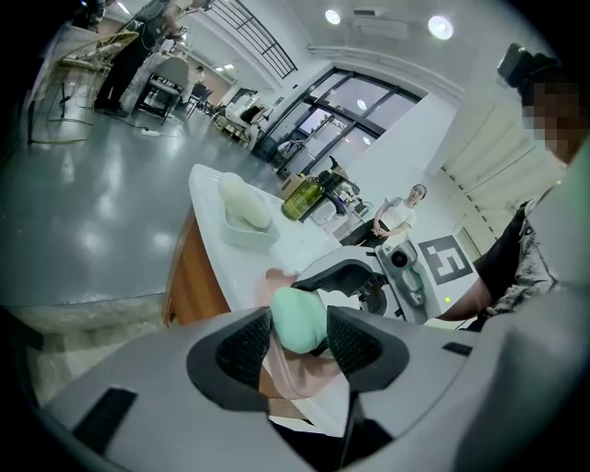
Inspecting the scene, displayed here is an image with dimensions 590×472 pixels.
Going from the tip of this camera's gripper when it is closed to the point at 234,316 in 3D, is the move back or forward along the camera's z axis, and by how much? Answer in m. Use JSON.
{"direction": "back", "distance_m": 0.042}

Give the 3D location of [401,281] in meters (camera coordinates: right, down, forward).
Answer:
(0.119, 0.049, 0.134)

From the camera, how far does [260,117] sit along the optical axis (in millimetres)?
3651

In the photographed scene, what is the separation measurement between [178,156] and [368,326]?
1827mm

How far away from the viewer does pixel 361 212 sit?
76.66 inches

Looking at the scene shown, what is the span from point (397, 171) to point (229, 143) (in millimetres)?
3664

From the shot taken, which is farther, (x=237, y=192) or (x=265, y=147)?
(x=265, y=147)

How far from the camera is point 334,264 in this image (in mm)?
166

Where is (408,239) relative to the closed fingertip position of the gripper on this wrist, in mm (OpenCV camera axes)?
(128, -53, 33)

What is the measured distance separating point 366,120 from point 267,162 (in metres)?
3.095

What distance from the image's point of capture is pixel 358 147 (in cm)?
286.7

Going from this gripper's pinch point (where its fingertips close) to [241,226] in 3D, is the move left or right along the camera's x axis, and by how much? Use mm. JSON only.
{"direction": "left", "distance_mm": 87}

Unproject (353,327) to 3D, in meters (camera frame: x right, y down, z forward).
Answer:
(0.040, 0.063, 0.085)

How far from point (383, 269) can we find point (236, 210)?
0.677 ft

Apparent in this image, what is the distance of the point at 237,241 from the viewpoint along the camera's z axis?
0.572 ft

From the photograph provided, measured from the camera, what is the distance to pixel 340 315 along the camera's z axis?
0.095m

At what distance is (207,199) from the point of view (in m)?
0.178

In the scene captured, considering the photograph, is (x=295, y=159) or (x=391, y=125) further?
(x=295, y=159)

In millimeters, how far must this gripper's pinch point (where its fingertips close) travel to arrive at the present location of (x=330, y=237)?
530

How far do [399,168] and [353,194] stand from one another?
1229 mm

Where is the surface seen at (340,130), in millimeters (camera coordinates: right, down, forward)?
(1156, -2873, 3052)

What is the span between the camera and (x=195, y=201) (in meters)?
0.169

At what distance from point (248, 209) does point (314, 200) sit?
8.61 inches

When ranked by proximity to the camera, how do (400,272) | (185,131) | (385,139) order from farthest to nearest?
(385,139) → (185,131) → (400,272)

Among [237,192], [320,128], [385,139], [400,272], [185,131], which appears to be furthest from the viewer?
[320,128]

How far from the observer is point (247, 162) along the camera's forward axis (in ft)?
8.648

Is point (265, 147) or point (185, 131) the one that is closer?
point (185, 131)
